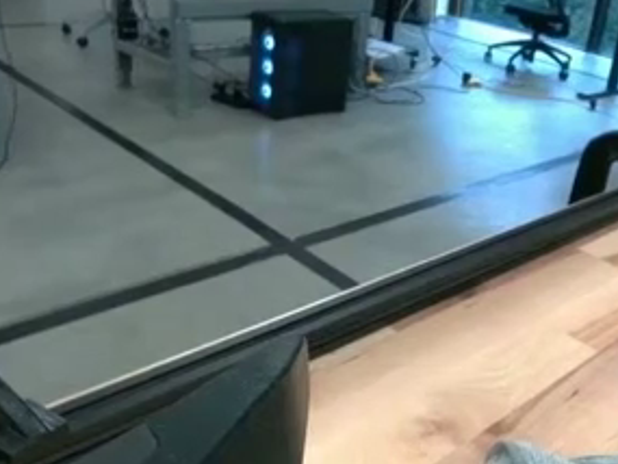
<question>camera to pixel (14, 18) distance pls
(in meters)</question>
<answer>5.18 metres.</answer>
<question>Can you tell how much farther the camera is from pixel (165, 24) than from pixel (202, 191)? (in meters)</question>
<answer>0.91 metres.</answer>
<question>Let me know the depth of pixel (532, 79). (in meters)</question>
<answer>4.87 metres.</answer>
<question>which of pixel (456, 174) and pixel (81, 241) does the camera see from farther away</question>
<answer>Pixel (456, 174).</answer>
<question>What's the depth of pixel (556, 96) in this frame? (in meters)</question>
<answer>4.53 metres.</answer>
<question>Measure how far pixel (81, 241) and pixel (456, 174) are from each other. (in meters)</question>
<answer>1.59 metres.</answer>
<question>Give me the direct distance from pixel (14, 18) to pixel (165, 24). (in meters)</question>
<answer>2.06 metres.</answer>
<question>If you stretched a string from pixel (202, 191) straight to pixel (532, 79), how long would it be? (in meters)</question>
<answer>3.07 metres.</answer>
